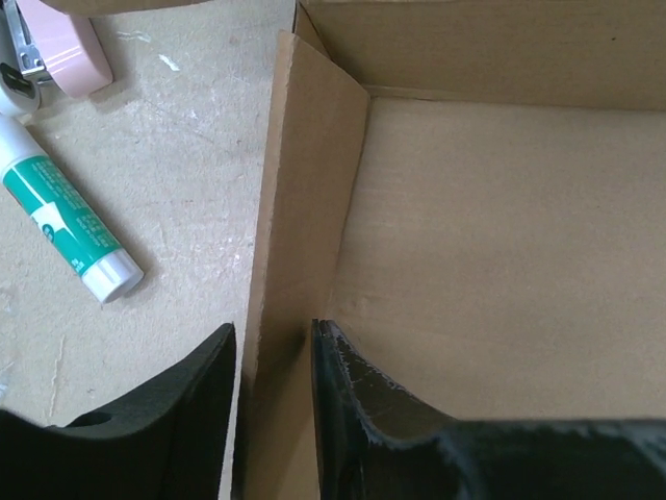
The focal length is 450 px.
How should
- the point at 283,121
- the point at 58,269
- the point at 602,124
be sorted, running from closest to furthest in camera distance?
the point at 283,121 < the point at 602,124 < the point at 58,269

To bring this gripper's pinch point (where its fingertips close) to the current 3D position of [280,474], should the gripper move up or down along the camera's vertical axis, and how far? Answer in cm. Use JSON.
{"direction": "down", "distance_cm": 5.1}

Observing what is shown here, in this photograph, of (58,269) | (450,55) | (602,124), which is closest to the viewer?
(450,55)

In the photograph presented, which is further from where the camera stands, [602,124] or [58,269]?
[58,269]

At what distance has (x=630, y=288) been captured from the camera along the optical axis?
0.165 m

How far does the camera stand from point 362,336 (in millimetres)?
173

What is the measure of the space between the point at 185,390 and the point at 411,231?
0.345 feet

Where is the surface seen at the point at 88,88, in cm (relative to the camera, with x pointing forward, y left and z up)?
(16.2, 9.2, 6.1)

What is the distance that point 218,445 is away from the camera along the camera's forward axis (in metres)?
0.112

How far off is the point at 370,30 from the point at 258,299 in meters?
0.080

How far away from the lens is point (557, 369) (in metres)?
0.169

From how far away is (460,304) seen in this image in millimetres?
170

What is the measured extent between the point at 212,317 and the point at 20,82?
0.115 meters

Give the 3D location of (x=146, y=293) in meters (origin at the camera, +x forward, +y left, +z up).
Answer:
(0.179, 0.077, -0.018)

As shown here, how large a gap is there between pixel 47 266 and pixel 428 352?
15.9cm

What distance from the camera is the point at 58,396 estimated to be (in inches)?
7.17

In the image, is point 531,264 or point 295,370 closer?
point 295,370

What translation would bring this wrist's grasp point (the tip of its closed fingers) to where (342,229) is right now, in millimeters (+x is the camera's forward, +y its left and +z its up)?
(21, -21, 33)

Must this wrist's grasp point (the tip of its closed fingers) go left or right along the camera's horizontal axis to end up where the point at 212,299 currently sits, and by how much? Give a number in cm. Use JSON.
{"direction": "left", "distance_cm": 3.1}

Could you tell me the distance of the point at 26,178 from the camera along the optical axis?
0.519ft

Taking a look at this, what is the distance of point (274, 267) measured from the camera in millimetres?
116

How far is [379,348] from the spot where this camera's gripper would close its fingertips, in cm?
4.5

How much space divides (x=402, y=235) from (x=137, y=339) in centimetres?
11.5

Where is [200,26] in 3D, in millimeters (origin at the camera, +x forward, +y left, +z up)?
(173, 52, 88)

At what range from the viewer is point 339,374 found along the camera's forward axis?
0.335 feet

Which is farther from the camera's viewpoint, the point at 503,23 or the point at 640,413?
the point at 640,413

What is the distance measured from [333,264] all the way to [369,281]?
0.017m
